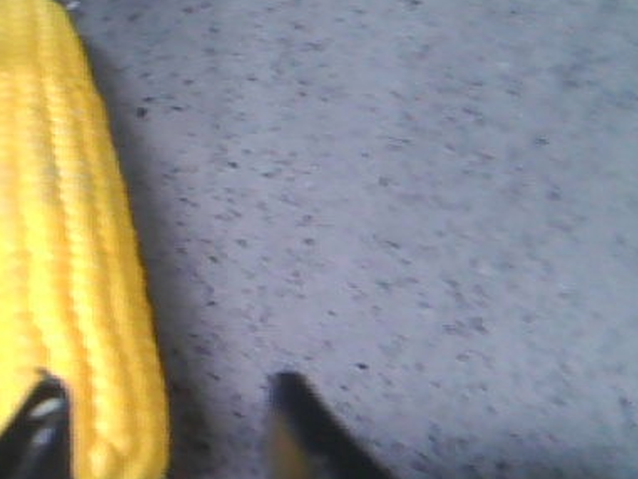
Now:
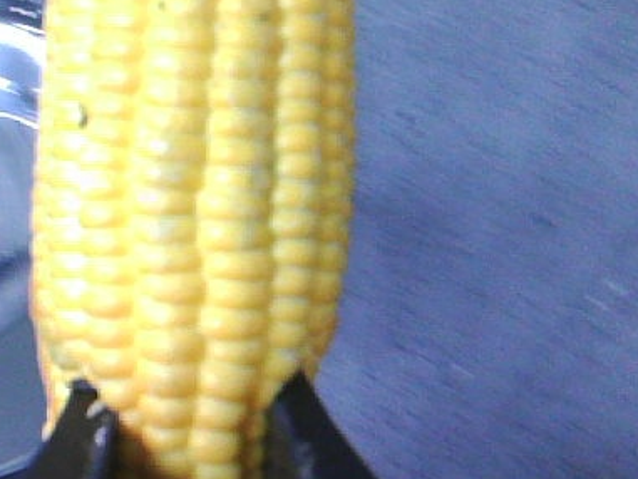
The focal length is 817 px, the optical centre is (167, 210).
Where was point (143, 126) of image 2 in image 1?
moved
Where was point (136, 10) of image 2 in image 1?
moved
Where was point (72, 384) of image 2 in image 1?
moved
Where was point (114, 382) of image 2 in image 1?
moved
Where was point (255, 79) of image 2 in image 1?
moved
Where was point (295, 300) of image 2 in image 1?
moved
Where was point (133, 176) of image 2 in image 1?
moved
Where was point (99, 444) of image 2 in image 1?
on the gripper
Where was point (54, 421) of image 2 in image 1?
on the gripper
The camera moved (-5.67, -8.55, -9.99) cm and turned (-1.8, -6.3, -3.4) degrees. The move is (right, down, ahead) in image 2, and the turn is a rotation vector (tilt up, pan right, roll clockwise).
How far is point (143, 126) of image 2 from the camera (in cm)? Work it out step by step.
Match in image 1: it moved, so can't triangulate
Depth by eye ≈ 10.2 cm
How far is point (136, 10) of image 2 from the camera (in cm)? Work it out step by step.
Match in image 1: it moved, so can't triangulate
Depth by eye ≈ 10.2 cm
